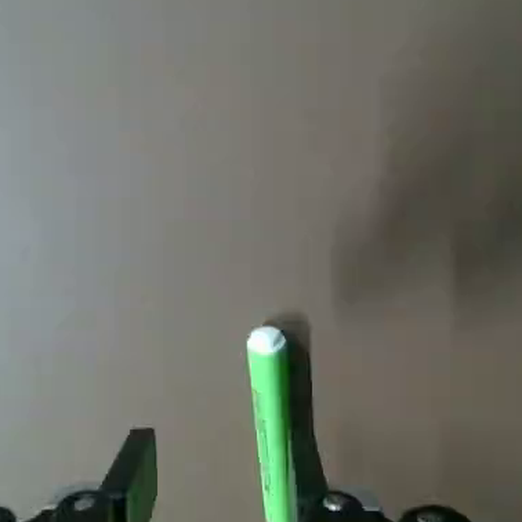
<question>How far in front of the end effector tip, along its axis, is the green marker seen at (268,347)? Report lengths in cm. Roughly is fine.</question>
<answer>6 centimetres</answer>
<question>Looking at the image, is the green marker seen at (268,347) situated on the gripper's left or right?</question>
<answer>right</answer>
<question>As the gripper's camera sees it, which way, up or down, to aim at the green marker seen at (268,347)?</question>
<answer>up</answer>
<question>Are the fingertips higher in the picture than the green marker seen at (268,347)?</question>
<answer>no</answer>
